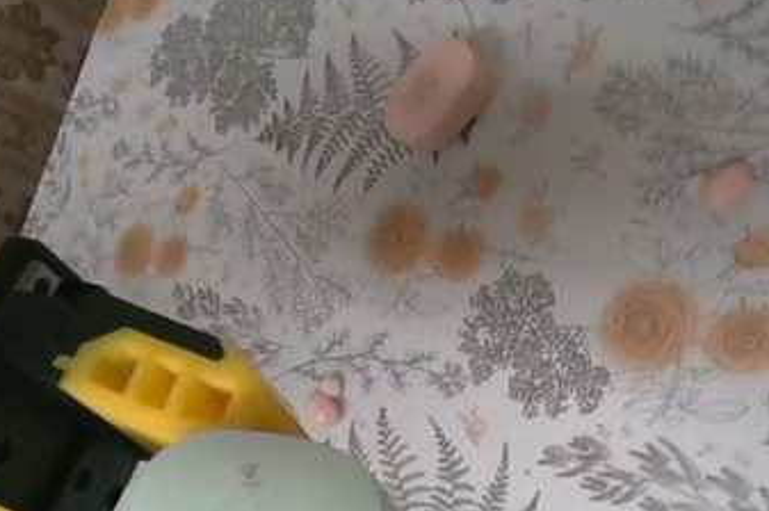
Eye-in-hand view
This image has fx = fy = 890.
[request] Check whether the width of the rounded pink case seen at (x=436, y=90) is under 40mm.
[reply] No.
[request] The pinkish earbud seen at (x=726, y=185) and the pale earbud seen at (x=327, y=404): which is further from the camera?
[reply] The pale earbud is the farther one.
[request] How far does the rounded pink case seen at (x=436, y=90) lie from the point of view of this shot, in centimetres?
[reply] The camera is 46cm from the rounded pink case seen at (x=436, y=90).
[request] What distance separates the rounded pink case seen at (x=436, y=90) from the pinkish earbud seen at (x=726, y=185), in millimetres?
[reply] Around 155mm.
